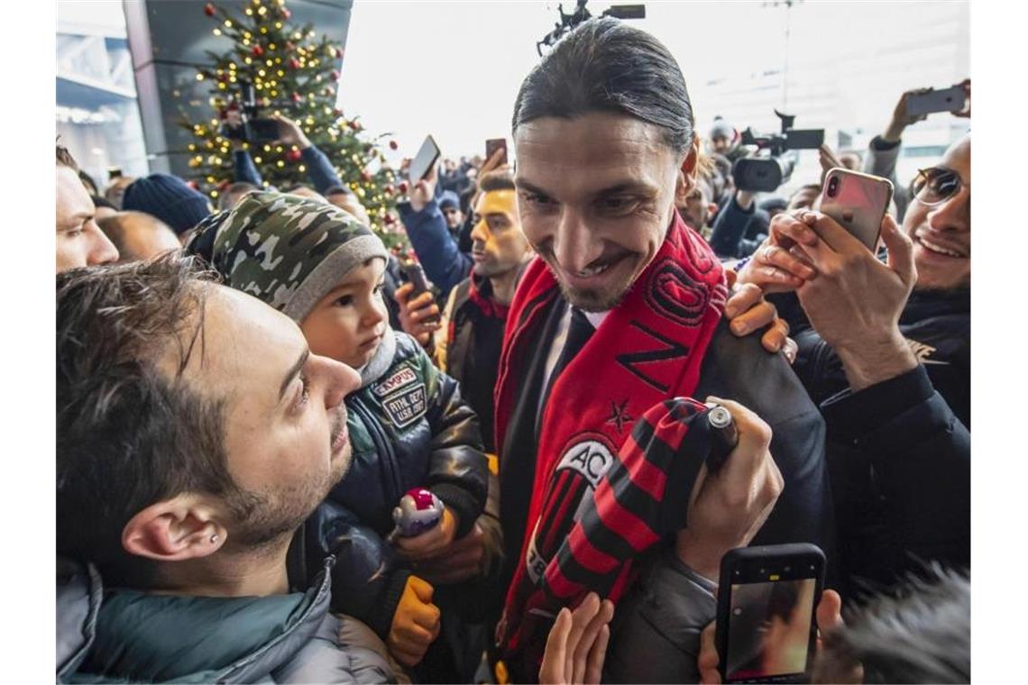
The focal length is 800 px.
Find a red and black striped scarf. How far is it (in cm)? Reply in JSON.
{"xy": [603, 425], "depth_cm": 88.9}
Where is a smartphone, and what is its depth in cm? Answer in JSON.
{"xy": [857, 203], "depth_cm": 86.7}
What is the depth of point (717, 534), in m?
0.893
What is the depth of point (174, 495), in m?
0.766
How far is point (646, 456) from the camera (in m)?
0.876
